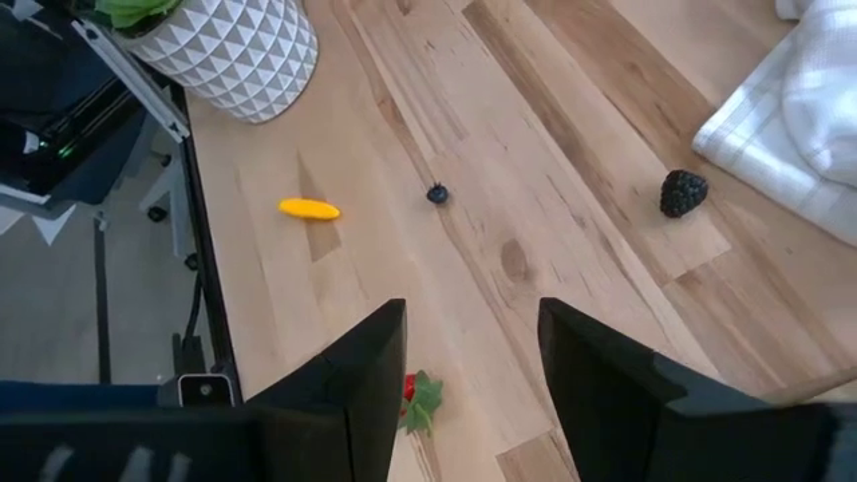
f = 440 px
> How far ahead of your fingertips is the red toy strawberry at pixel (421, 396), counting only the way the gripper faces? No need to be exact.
The red toy strawberry at pixel (421, 396): 12 cm.
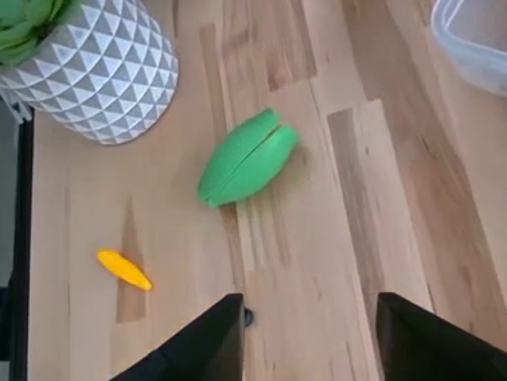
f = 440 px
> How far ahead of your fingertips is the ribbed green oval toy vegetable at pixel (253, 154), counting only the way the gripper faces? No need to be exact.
The ribbed green oval toy vegetable at pixel (253, 154): 22 cm.
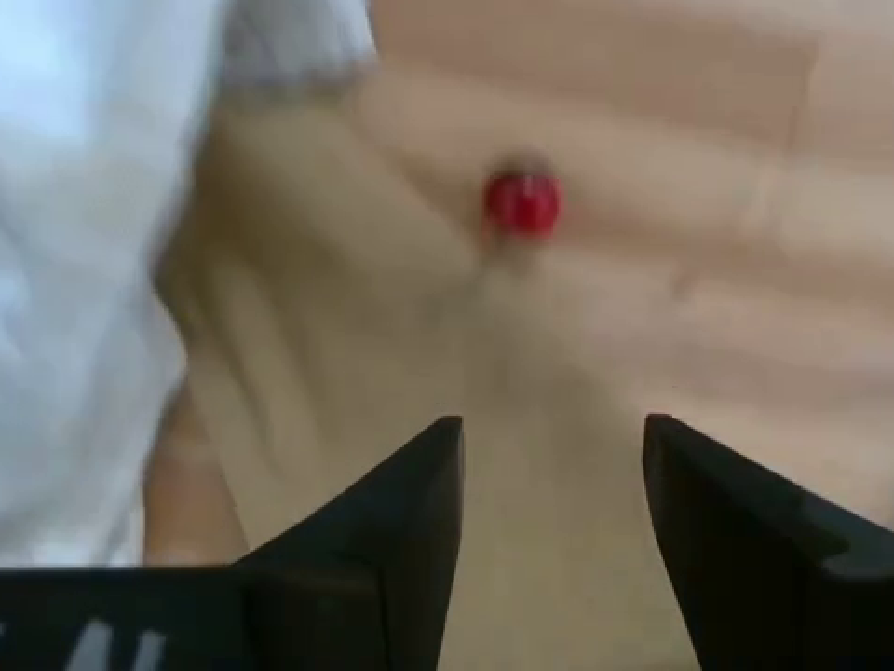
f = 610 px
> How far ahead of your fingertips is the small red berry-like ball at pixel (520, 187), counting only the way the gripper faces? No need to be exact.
The small red berry-like ball at pixel (520, 187): 9 cm.
